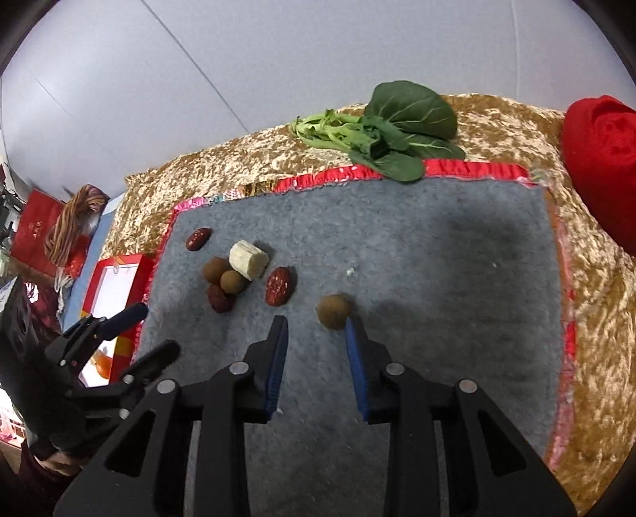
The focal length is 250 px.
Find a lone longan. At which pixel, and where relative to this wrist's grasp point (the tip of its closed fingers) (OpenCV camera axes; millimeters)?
(334, 311), offset (10, -8, 11)

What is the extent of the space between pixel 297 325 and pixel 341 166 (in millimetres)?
132

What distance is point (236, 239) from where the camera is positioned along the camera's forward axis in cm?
20.9

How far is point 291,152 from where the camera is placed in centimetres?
23.0

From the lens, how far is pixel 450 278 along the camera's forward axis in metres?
0.127

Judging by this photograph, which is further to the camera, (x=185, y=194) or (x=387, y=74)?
(x=185, y=194)

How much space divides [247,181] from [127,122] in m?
0.296

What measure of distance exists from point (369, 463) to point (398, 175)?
7.06 inches

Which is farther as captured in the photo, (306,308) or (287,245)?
(287,245)

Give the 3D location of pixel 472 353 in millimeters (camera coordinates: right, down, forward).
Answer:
(85, 49, 108)

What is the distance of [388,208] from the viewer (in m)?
0.155

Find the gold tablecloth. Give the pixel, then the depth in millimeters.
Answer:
(497, 131), 152 millimeters

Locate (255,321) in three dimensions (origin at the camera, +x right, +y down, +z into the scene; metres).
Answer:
(-0.044, 0.042, 0.172)

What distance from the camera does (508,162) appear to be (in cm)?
13.8

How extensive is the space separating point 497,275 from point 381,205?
0.089 m

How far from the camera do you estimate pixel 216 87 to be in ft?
0.764

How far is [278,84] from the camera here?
0.225 meters

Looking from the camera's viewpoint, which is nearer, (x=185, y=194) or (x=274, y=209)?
(x=274, y=209)

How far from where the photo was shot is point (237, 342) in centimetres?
17.1

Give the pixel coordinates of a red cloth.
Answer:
[600, 159]
